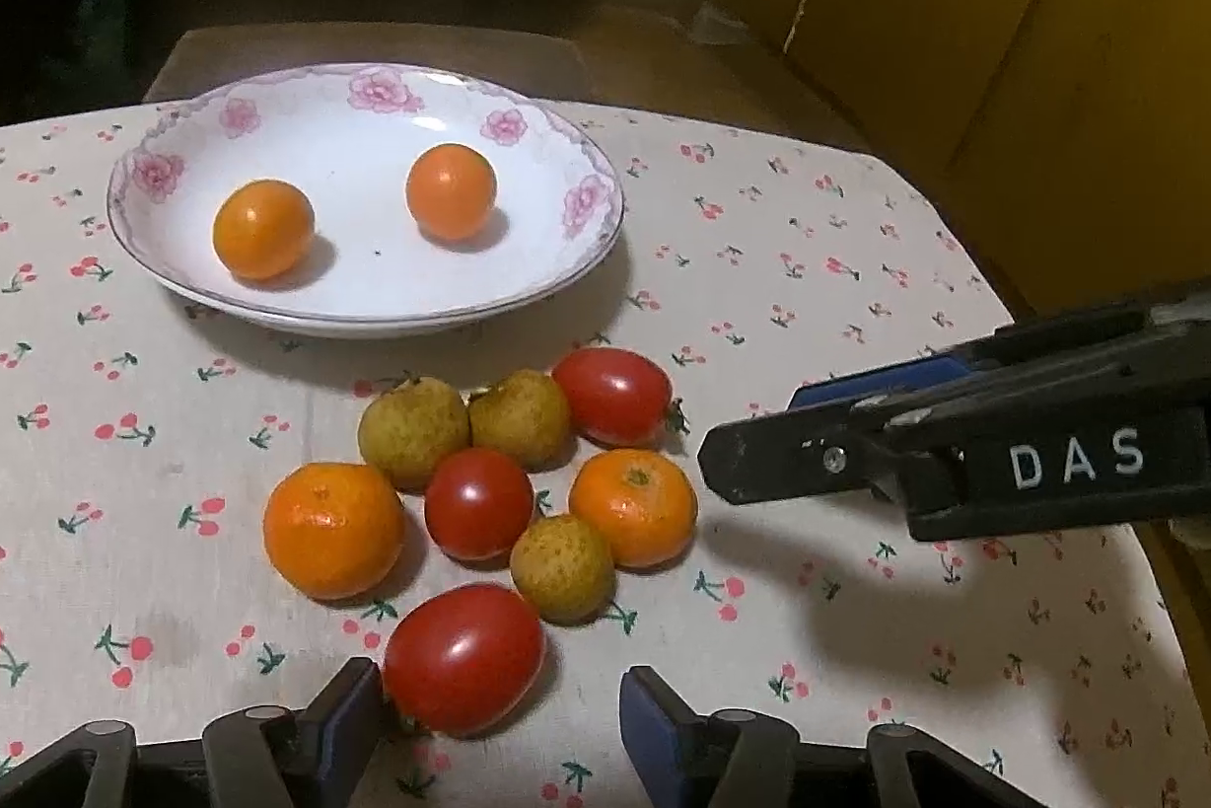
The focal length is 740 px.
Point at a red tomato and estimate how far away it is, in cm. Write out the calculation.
Position in the image: (461, 659)
Edges: (398, 711), (529, 606)
Apparent span = sqrt((529 - 398)^2 + (711 - 606)^2) = 168 px
True span: about 3.6 cm
Depth = focal length * true span / apparent span = 740 * 3.6 / 168 = 15.9 cm
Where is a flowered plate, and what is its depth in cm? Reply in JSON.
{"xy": [346, 134], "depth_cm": 28.7}
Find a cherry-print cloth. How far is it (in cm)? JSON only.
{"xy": [1, 468], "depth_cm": 18.1}
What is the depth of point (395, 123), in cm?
29.3
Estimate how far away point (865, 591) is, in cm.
20.9
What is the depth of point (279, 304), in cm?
22.6
